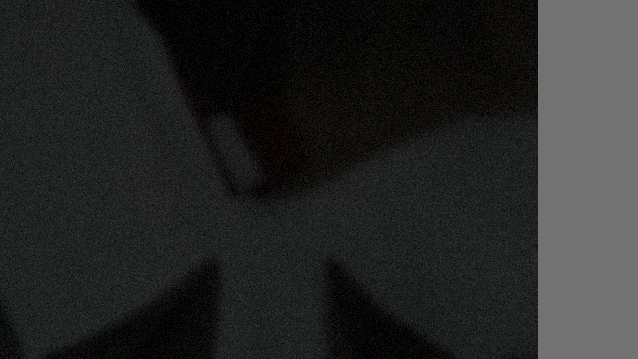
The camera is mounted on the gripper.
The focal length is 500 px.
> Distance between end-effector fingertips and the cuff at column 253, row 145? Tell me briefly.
That's about 63 mm.
